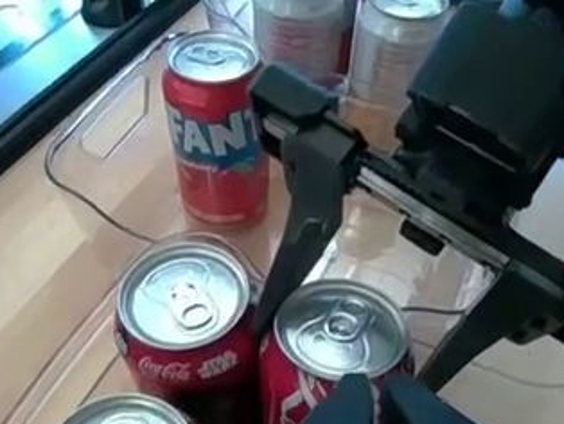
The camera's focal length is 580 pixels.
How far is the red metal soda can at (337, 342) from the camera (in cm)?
23.4
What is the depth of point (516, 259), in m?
0.230
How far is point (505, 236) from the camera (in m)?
0.234
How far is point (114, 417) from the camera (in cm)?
20.8
